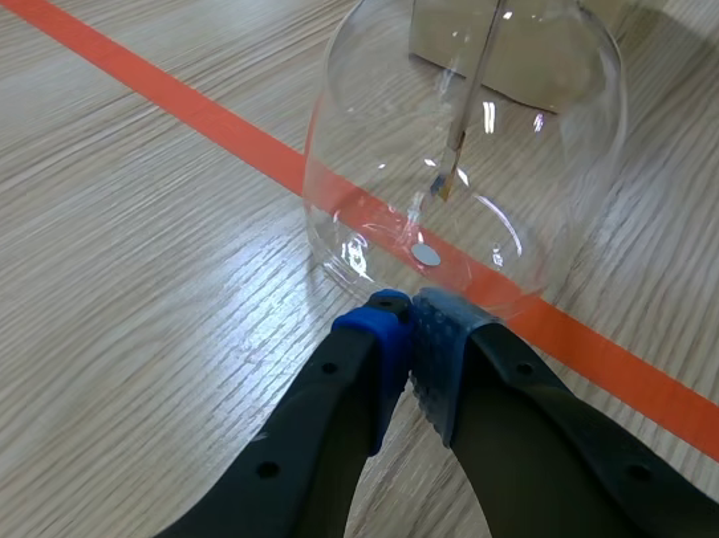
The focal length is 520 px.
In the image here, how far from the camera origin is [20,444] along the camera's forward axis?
0.144 m

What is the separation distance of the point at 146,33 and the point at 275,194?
14.0 cm

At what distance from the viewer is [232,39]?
11.22 inches

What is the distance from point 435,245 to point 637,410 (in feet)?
0.284

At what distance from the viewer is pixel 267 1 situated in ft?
1.026

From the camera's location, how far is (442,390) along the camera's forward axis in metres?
0.110

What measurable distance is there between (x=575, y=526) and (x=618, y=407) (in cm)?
11.1

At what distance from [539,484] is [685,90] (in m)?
0.297

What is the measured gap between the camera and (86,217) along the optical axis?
0.651ft

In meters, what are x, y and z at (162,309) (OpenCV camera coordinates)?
(-0.066, 0.014, 0.175)

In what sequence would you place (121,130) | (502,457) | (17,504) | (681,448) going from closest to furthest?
(502,457) < (17,504) < (681,448) < (121,130)

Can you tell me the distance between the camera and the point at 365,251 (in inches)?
7.39

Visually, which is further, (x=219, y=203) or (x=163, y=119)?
(x=163, y=119)

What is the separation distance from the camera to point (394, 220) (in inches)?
7.73

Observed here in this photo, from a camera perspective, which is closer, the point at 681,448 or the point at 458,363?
the point at 458,363

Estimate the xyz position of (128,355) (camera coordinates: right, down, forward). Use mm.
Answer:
(-73, 27, 164)

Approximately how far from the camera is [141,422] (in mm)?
151

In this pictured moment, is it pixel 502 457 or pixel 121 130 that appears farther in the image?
pixel 121 130

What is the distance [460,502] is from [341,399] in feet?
0.267

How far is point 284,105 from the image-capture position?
0.252m

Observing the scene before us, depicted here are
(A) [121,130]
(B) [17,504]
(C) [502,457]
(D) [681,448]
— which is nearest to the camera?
(C) [502,457]

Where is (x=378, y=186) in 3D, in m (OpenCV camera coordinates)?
(0.008, -0.033, 0.209)

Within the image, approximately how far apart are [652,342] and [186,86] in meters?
0.231
